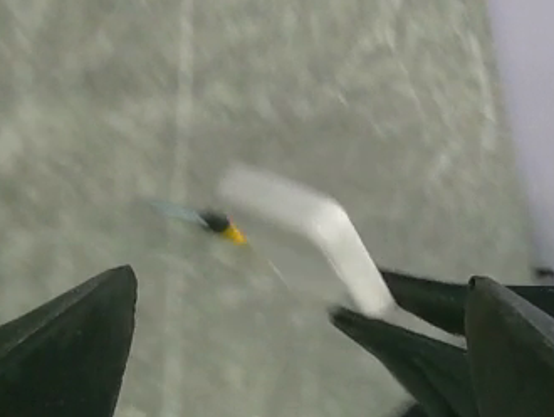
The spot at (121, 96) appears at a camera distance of 16.3 in.
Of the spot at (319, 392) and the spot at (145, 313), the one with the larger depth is the spot at (319, 392).
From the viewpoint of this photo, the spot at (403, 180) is 23.6 in away.
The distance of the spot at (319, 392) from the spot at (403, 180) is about 8.1 in.
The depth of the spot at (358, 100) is 22.0 in.
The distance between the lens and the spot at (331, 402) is 20.9 in.
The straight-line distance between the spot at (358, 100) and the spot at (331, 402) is 9.9 in.
